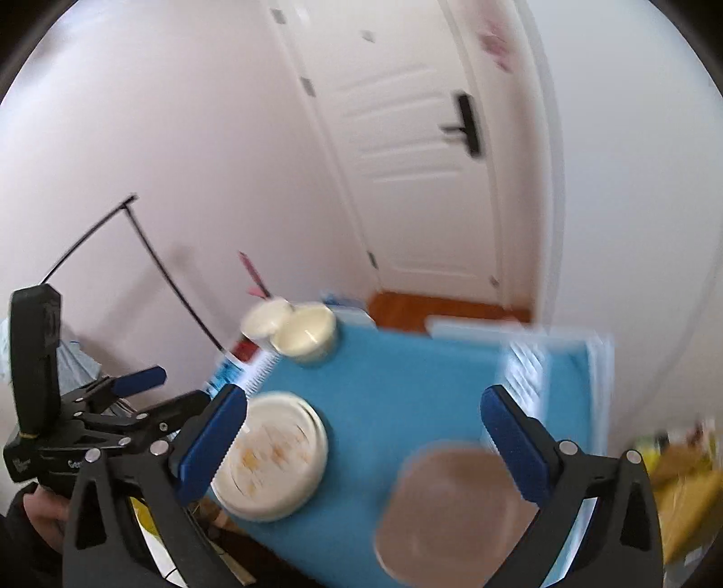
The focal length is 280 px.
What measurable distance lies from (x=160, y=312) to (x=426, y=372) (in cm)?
75.7

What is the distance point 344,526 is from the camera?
0.211 m

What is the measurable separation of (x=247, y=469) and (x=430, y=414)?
239mm

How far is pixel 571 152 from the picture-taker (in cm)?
24.9

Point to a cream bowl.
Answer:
(310,334)

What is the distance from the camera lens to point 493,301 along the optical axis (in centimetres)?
126.2

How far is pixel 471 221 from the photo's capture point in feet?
3.478

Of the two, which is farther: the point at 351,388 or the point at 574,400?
the point at 351,388

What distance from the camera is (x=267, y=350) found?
0.462 metres

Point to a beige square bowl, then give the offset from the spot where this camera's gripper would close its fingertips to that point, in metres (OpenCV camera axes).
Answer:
(452, 506), offset (0.081, 0.144, 0.063)

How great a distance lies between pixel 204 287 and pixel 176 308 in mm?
118

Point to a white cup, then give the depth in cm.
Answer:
(265, 319), 48.7 cm

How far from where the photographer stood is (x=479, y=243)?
1106 mm

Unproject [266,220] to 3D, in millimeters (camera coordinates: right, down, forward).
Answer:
(-349, -315, 952)

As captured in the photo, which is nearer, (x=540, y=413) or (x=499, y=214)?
(x=540, y=413)

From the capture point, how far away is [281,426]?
32.3 cm

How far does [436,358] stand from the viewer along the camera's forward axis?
13.71 inches

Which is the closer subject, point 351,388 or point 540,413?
point 540,413

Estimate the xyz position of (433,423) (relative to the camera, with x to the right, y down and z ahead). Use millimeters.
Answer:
(80, 130, 280)

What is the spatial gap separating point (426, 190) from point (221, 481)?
1.162 meters
